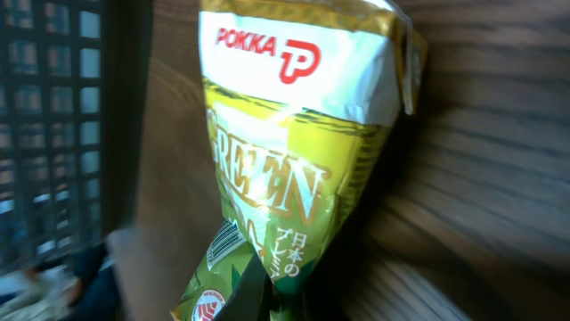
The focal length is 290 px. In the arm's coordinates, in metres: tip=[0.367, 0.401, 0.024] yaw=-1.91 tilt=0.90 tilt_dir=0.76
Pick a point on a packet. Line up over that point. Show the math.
Packet: pixel (313, 63)
Going straight down, the gripper lands at: (342, 242)
Offset right in the picture ~ 0.026 m (measured in the arm's xy plane; from this camera angle, the point appears left of the landing spot)
Offset up in the picture ~ 0.057 m
Picture right, in the arm's axes = (cos(yaw), sin(yaw)) = (cos(-1.91), sin(-1.91)) = (-0.333, -0.943)
Picture up, in the arm's axes = (-sin(yaw), cos(yaw)) = (0.943, -0.333)
Move = offset right * picture right + offset up * picture up = 0.026 * (-0.333, -0.943) + 0.057 * (0.943, -0.333) = (0.045, -0.043) m
New position = tip + move = (0.367, 0.401) + (0.045, -0.043) = (0.412, 0.358) m
Length of the move = sqrt(0.045**2 + (-0.043)**2) = 0.062 m
Lined up before moving (within 0.02 m)? 0.062 >= 0.02, so no
